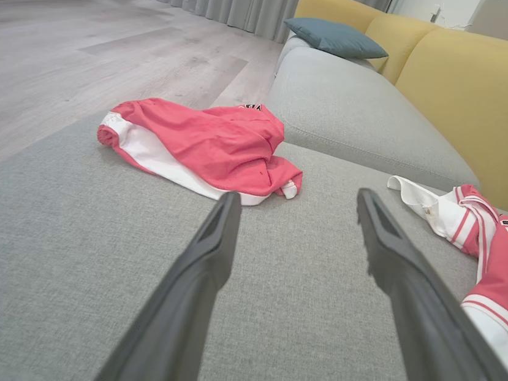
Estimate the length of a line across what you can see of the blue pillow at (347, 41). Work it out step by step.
True size ~ 64.8 cm
Edge pixels: (284, 21), (387, 55)
Size in pixels = sqrt((387 - 284)**2 + (55 - 21)**2) = 108 px
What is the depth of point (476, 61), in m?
0.981
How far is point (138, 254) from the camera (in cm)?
22.1
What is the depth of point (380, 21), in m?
2.266
